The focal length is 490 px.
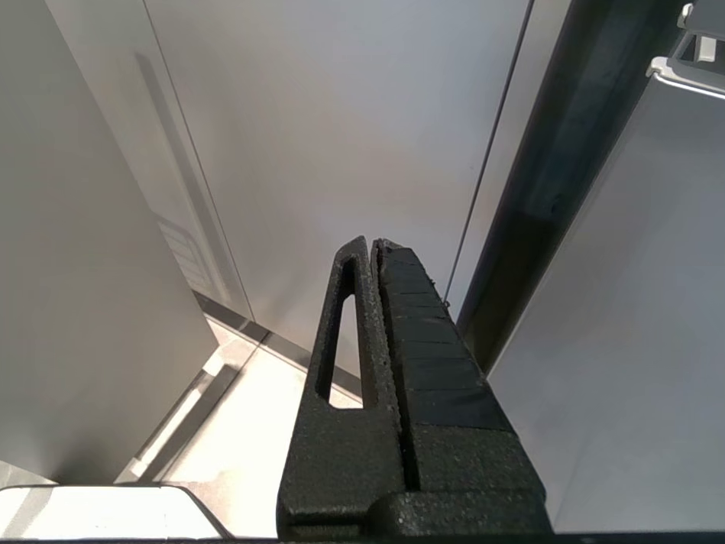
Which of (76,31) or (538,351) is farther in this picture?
(76,31)

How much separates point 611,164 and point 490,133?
0.114 m

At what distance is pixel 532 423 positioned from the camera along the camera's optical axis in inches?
17.81

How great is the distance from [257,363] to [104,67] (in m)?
0.598

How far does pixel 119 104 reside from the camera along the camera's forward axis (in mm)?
537

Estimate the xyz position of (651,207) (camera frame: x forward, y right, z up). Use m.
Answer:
(0.248, 0.141, 0.032)

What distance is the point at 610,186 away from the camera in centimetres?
25.0

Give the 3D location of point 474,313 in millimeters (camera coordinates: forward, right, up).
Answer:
(538, 119, -45)

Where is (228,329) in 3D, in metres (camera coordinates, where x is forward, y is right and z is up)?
(0.962, -0.267, -0.115)

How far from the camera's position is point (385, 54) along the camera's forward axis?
0.332 meters

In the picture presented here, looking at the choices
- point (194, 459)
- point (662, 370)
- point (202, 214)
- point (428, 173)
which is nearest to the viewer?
point (662, 370)

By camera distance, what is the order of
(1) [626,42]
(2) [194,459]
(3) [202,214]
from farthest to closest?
1. (2) [194,459]
2. (3) [202,214]
3. (1) [626,42]

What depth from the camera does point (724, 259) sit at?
24.8cm

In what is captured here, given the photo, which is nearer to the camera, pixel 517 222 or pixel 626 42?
pixel 626 42

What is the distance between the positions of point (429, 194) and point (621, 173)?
7.29 inches

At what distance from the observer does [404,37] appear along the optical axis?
31.7cm

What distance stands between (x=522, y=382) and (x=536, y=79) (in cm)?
23.7

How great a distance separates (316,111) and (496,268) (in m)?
0.218

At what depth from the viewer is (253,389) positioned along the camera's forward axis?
923mm

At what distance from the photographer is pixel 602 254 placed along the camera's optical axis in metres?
0.282

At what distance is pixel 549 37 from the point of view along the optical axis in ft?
0.913

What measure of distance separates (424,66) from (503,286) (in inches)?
9.34

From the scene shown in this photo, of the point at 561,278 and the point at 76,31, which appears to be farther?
the point at 76,31
